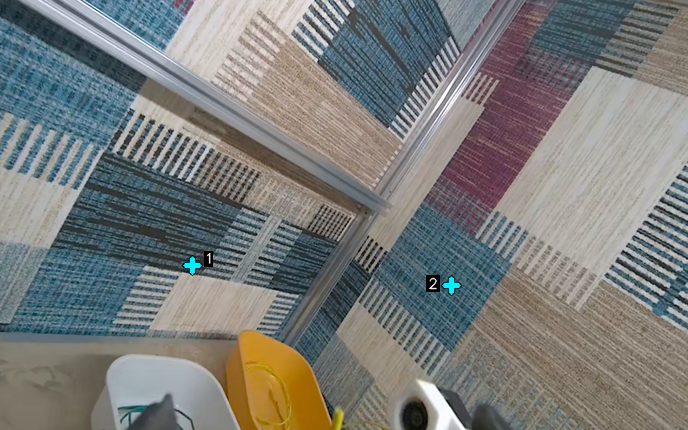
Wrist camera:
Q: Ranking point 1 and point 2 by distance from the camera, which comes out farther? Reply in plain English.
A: The farther one is point 2.
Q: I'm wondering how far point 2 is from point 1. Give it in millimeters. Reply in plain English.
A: About 486 millimeters, straight-line.
